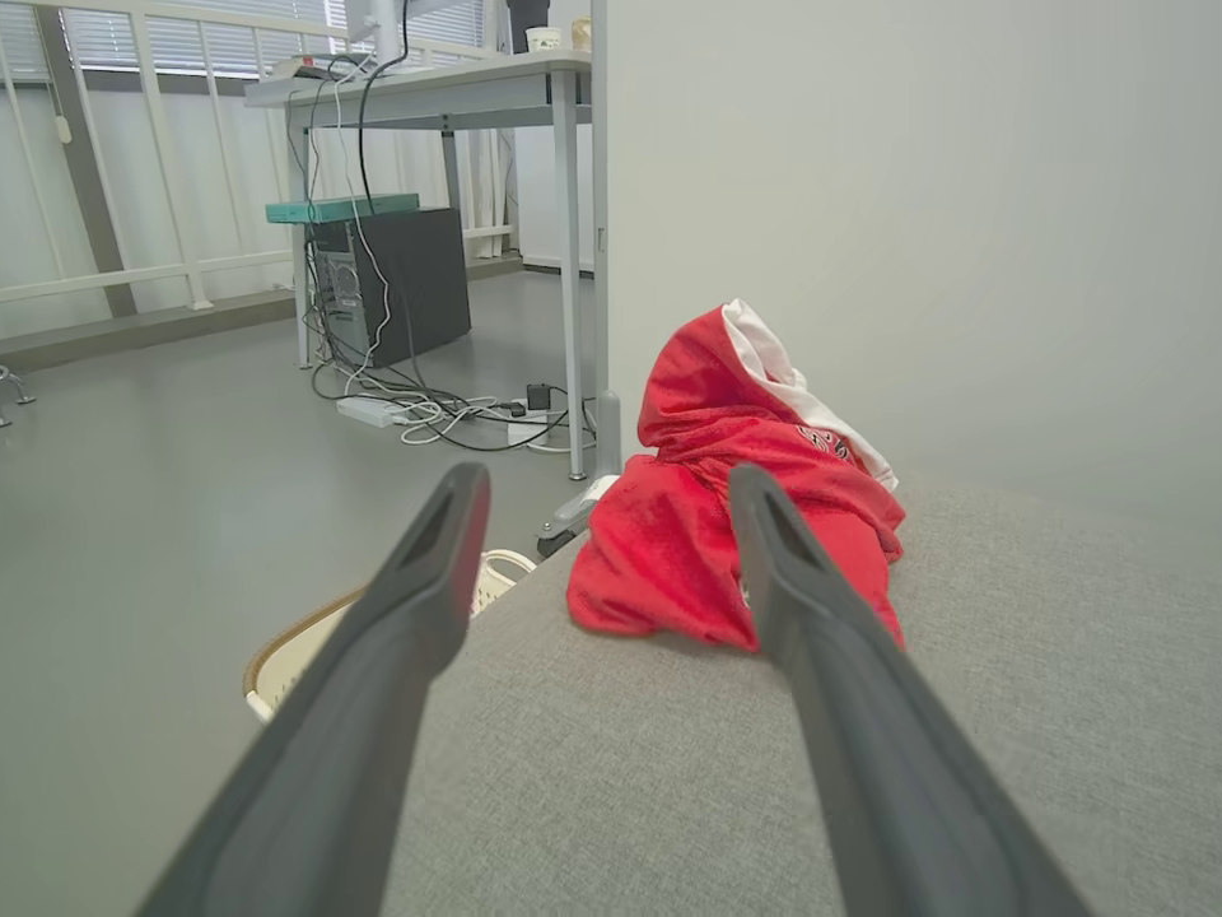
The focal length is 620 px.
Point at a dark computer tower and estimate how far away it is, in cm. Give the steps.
Pixel: (416, 240)
Endpoints: (320, 298), (467, 277)
Span in the image = √((467 - 320)² + (298 - 277)²) = 148 px
Physical span ≈ 50.0 cm
Distance from the camera = focal length × physical span / span in the image = 620 × 50.0 / 148 = 209.5 cm
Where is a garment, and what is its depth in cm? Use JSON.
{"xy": [733, 412], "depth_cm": 35.7}
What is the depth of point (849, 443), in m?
0.396
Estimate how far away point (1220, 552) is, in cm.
40.1
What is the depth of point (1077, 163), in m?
0.616
